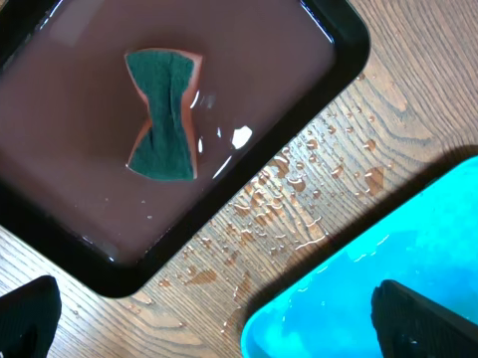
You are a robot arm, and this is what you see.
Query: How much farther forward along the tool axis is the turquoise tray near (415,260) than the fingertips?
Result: About 0.172 m
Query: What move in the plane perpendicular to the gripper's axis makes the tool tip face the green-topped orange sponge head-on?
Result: Left 0.037 m, up 0.015 m
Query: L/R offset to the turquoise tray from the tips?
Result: Right 0.191 m
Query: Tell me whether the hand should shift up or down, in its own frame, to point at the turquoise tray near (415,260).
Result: Down
